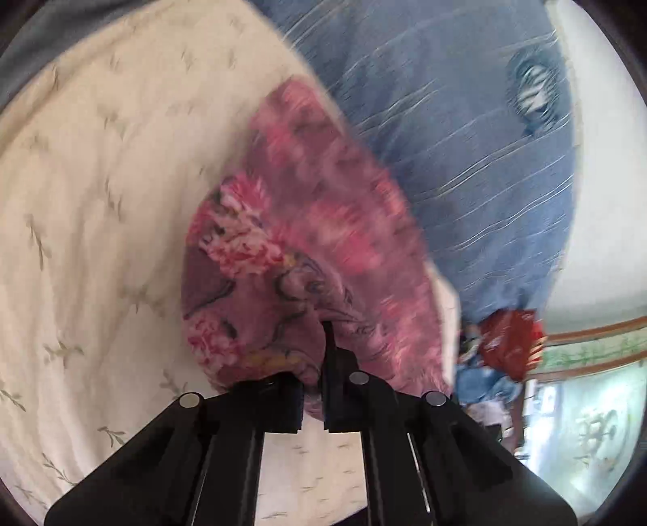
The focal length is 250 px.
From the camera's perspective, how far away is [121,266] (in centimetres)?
8.7

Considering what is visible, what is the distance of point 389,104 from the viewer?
25.8cm

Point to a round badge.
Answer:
(534, 90)

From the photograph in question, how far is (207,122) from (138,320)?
12.0 centimetres

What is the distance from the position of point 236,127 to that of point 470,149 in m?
0.354

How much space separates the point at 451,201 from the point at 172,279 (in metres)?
0.433

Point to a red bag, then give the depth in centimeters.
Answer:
(511, 344), 61.9 centimeters

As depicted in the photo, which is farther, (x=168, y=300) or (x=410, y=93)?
(x=410, y=93)

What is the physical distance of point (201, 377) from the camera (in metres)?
0.111

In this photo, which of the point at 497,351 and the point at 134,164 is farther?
the point at 497,351

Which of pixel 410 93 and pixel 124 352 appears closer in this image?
pixel 124 352

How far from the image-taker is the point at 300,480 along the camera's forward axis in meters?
0.140

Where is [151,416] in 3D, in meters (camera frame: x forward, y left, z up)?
(0.086, 0.078, -0.072)

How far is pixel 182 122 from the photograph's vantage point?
0.372 feet

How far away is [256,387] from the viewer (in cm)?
7.8

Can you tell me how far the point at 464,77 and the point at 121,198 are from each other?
39.6 centimetres

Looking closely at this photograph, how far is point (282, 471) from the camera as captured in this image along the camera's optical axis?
5.22 inches

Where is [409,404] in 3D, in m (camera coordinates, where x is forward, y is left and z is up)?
(0.070, -0.032, -0.046)

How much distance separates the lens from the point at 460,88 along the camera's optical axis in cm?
23.3
